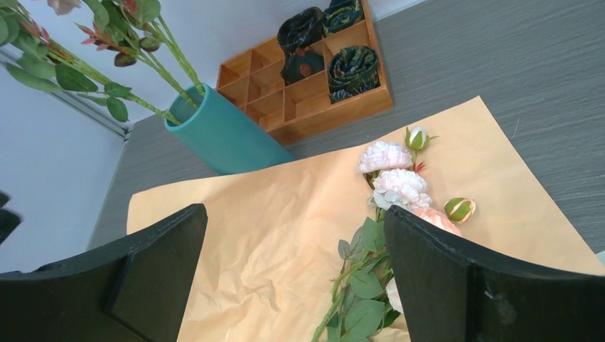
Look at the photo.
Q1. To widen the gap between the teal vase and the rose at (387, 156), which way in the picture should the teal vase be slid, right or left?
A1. Left

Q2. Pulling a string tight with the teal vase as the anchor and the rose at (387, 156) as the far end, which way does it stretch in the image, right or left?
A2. Right

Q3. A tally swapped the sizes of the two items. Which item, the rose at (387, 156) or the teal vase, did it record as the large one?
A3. The rose

